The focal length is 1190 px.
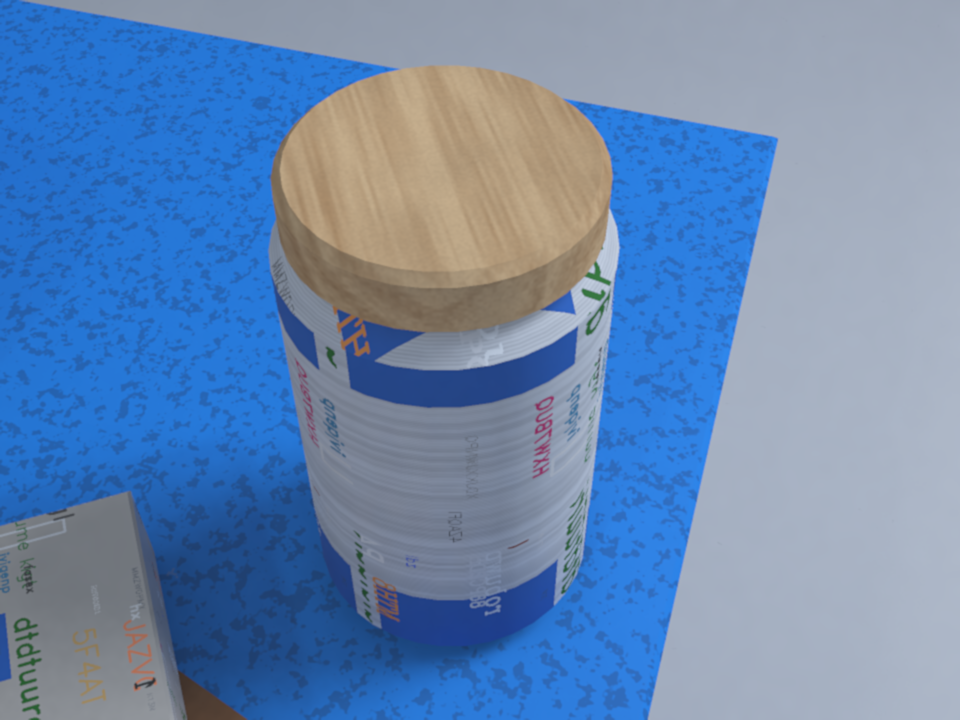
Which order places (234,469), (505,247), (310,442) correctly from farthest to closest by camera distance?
(234,469) → (310,442) → (505,247)

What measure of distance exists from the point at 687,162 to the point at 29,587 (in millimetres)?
261

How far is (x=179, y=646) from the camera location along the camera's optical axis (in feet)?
0.978

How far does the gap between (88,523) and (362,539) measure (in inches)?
2.78

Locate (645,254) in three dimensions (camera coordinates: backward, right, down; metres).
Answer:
(-0.392, 0.054, -0.035)

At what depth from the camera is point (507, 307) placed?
0.210m

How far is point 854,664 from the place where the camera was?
3.113ft

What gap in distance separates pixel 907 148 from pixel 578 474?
1.239 meters

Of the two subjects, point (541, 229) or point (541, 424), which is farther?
point (541, 424)

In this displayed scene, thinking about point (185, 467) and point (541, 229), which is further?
point (185, 467)

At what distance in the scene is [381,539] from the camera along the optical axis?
262mm

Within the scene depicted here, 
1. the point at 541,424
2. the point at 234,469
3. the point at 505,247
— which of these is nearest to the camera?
the point at 505,247

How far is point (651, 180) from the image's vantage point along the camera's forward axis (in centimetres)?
41.6

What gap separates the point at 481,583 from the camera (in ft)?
0.889

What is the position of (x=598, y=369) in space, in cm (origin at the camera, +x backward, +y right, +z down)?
(-24.4, 2.4, 0.2)

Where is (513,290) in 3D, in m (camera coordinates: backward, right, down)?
(-0.207, 0.006, -0.012)

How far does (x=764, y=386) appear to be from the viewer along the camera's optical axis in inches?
44.90

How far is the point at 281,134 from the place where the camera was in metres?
0.434

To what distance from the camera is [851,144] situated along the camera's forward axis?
54.44 inches

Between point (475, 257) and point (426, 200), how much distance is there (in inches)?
0.68

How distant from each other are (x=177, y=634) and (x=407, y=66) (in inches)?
49.74

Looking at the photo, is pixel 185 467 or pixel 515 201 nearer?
pixel 515 201

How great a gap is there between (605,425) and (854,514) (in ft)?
2.513
